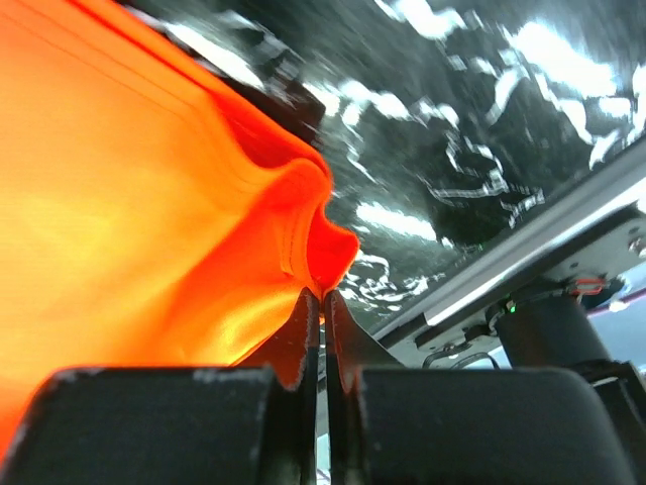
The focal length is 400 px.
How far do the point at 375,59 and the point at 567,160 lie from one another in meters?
0.120

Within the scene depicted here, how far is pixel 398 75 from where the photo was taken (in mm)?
146

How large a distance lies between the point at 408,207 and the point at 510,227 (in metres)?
0.075

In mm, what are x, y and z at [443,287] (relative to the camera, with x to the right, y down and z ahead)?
(86, 30, 293)

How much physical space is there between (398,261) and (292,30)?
157 millimetres

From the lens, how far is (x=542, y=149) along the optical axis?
7.39 inches

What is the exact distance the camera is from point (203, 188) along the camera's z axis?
169 mm

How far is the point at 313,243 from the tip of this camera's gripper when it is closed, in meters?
0.029

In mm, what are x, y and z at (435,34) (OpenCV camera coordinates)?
(38, -73, 136)

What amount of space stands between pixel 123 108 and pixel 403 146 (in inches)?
4.39

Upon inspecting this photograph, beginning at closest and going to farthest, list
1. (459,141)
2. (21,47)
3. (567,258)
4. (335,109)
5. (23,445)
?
1. (23,445)
2. (21,47)
3. (335,109)
4. (459,141)
5. (567,258)

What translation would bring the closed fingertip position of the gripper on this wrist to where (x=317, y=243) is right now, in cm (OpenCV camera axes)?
(-0.2, -2.1, 2.0)

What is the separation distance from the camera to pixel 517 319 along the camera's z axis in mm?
284

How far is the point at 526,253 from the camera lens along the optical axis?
0.269 metres

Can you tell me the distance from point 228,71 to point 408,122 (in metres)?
0.074

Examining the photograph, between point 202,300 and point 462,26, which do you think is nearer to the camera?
point 462,26

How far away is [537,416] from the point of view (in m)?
0.032

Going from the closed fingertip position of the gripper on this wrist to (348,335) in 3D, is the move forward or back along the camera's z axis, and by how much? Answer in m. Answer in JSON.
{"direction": "back", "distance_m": 0.052}

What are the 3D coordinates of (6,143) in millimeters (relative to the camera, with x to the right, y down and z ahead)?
(-109, -35, 133)

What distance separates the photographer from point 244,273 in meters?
0.191

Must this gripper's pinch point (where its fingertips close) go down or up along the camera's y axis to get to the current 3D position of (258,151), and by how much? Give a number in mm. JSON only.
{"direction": "up", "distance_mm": 58}

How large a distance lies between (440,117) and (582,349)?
198mm

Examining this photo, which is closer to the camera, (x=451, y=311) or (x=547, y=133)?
(x=547, y=133)

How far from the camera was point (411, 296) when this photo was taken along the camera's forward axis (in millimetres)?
293

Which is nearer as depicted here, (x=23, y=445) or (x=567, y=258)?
(x=23, y=445)

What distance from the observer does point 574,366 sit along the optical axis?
10.00 inches

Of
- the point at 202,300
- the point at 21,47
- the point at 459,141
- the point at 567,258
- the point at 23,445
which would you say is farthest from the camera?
the point at 567,258
